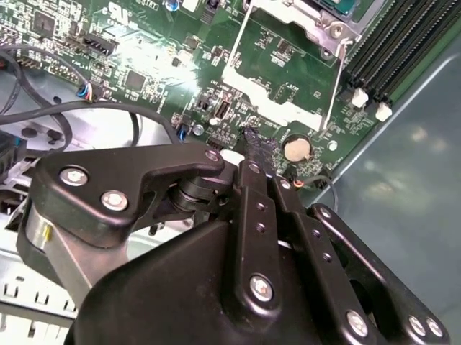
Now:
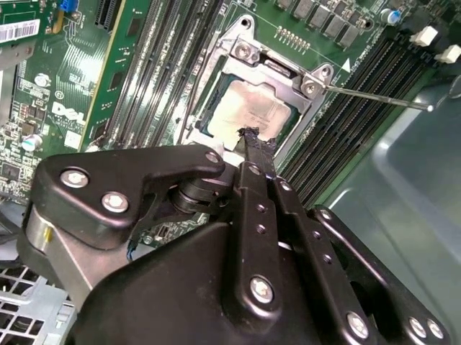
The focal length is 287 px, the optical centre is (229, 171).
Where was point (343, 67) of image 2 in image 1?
out of view
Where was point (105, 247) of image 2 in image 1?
on the gripper
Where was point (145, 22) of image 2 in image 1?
out of view
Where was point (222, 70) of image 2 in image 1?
out of view
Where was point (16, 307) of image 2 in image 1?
hidden
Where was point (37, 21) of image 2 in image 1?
out of view
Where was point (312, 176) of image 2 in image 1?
[410, 40]
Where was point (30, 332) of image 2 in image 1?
hidden
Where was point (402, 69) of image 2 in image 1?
out of view
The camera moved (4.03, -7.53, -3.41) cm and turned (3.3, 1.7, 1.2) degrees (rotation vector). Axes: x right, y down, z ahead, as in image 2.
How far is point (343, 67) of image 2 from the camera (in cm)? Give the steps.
Same point in image 1: out of view, so can't triangulate
Estimated depth ~ 17.2 cm
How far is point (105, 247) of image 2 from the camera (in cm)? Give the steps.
Same point in image 1: it moves with the camera, so can't triangulate
Estimated depth ~ 6.9 cm
